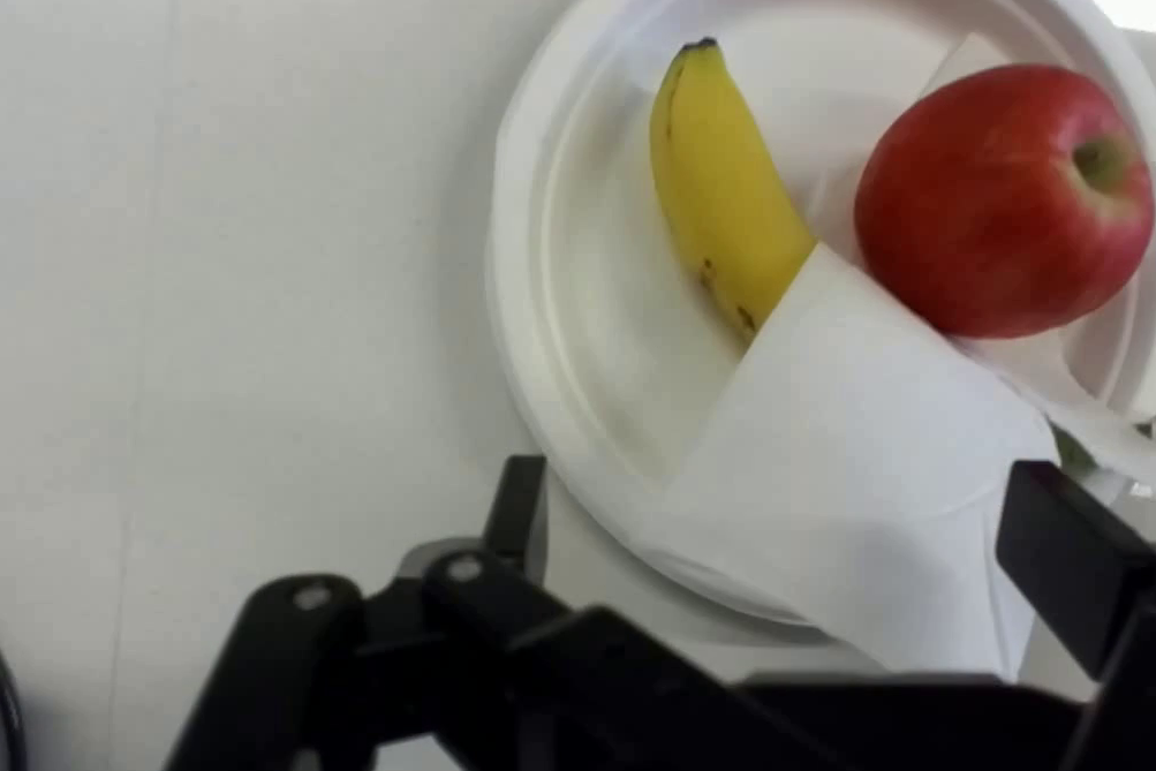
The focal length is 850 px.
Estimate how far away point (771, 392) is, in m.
0.202
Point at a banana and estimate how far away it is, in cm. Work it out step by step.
Location: (741, 235)
Endpoints: (666, 219), (773, 165)
Apparent size = sqrt((773 - 666)^2 + (219 - 165)^2) = 120 px
Physical size: about 3.4 cm
Depth = focal length * physical size / apparent size = 850 * 3.4 / 120 = 24.1 cm
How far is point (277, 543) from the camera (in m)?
0.254
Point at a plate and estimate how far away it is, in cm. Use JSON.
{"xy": [619, 348], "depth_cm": 26.4}
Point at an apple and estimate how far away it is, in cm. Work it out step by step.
Location: (1003, 210)
Endpoints: (963, 78), (1043, 330)
Apparent size = sqrt((1043 - 963)^2 + (330 - 78)^2) = 264 px
Physical size: about 7.1 cm
Depth = focal length * physical size / apparent size = 850 * 7.1 / 264 = 22.9 cm
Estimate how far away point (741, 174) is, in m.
0.238
